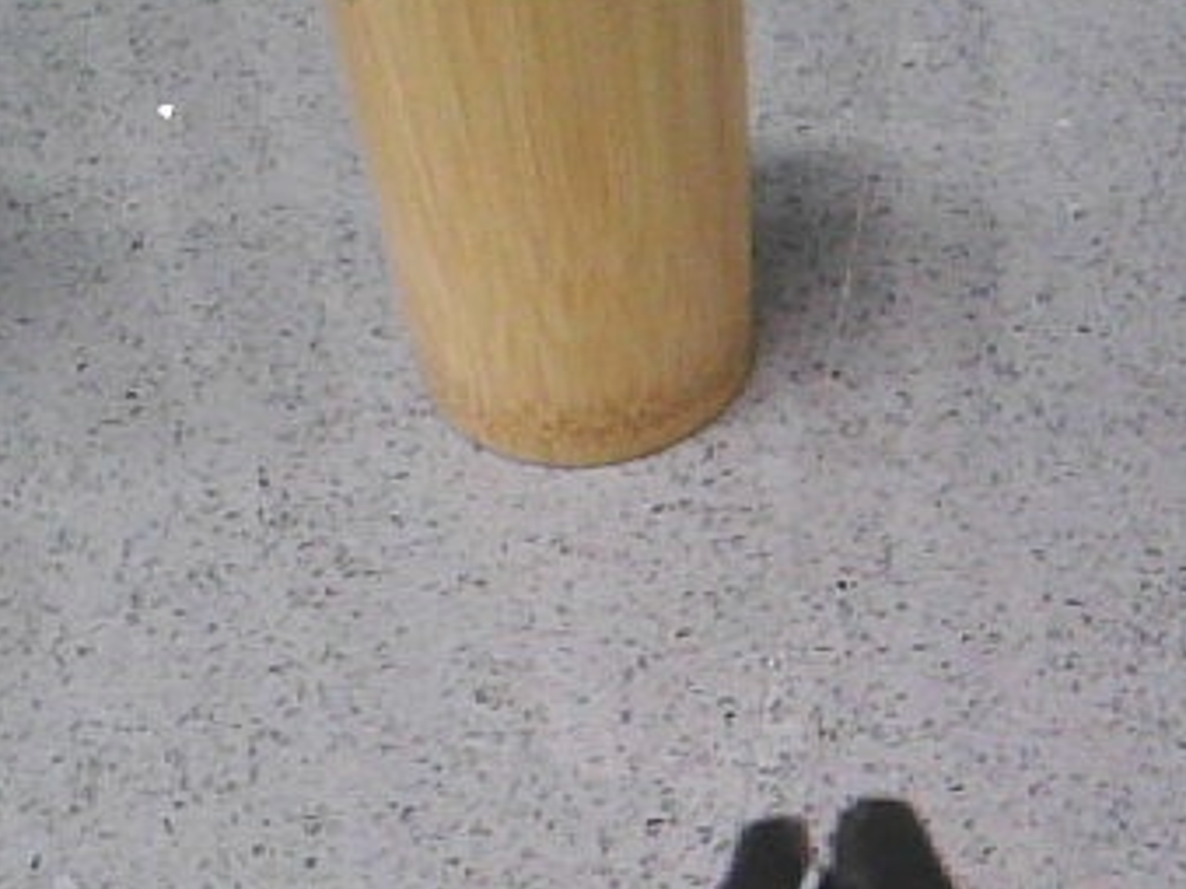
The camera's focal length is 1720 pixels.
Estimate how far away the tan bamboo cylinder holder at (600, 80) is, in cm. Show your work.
Physical size ≈ 7.4 cm
Opposite edges: (363, 141), (743, 44)
Size in the image = √((743 − 363)² + (141 − 44)²) = 392 px
Depth = focal length × physical size ÷ size in the image = 1720 × 7.4 ÷ 392 = 32.5 cm
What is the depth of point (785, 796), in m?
0.327
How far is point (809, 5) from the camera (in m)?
0.505
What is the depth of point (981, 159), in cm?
45.7
